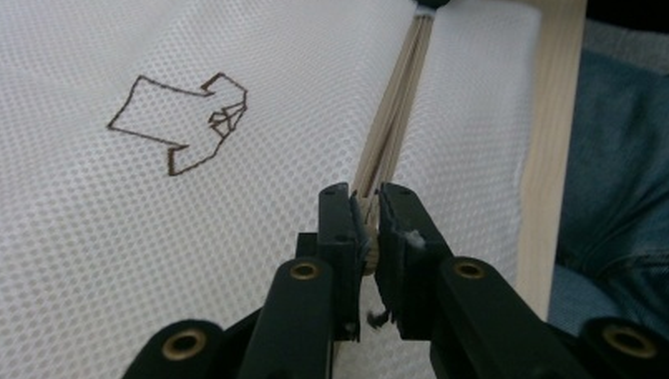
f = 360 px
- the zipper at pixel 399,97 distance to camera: 191 mm.
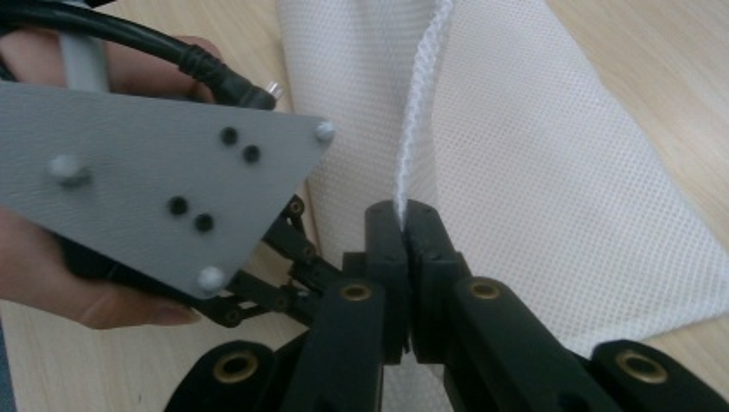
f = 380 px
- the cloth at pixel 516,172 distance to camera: 247 mm.
